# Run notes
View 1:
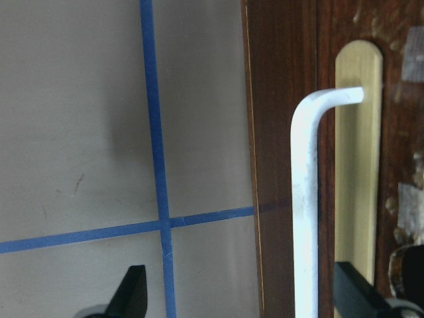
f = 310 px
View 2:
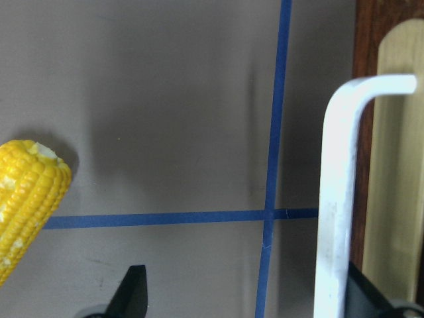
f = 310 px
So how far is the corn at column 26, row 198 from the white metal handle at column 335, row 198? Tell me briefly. Roughly 17.2 cm.
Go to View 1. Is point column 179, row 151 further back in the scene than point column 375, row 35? Yes.
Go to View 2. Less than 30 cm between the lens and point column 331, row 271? Yes.
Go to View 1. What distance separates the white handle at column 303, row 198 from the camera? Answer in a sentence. The camera is 14.6 cm from the white handle at column 303, row 198.
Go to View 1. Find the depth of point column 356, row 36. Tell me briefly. 14.4 cm.
